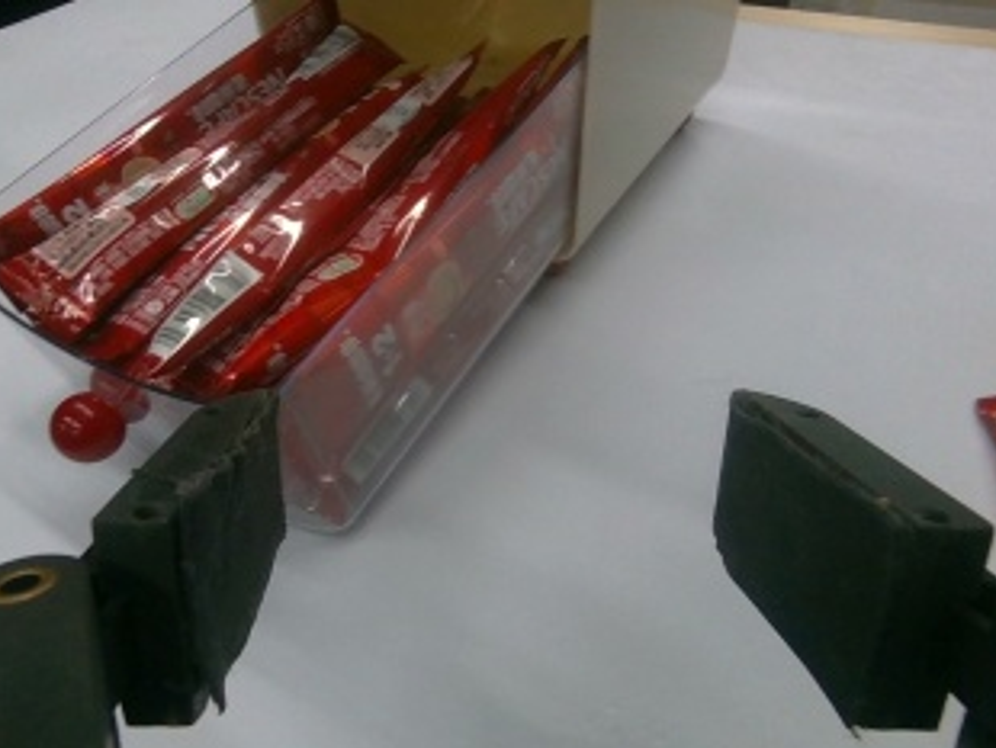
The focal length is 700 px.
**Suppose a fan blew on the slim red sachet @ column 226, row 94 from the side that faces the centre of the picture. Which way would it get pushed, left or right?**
left

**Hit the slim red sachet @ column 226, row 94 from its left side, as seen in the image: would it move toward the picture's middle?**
yes

